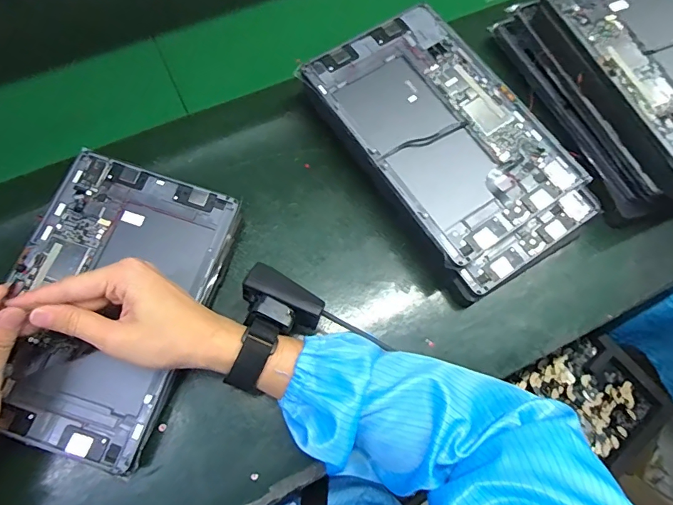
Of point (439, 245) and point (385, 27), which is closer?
point (439, 245)

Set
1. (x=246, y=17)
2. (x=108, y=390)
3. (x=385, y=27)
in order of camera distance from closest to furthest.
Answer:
(x=108, y=390) < (x=385, y=27) < (x=246, y=17)

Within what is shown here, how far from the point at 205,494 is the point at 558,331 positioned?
1.191 ft

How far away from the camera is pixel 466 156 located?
431mm

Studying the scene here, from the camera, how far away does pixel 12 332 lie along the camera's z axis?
0.993ft

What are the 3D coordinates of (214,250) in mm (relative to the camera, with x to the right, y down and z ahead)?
(-117, -2, 407)

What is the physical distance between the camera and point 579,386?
2.453 feet

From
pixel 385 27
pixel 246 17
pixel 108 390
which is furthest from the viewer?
pixel 246 17

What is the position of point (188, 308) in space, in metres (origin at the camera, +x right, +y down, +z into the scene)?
(-0.117, 0.044, 0.334)

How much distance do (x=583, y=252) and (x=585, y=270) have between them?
0.069ft

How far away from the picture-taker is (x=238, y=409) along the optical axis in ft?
1.281

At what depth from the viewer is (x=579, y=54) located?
17.76 inches

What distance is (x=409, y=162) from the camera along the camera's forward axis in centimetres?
42.1

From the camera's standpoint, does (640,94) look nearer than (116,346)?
No

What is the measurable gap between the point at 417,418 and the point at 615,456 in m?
0.581

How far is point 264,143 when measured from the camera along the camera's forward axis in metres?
0.483

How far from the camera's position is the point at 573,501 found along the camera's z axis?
252 millimetres

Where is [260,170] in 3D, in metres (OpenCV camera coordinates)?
(-0.084, -0.091, 0.471)

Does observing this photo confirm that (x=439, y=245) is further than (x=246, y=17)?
No

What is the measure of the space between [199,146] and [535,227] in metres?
0.365

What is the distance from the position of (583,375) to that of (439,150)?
0.551m

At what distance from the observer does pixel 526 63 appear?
20.12 inches

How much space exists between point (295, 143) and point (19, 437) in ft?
1.224
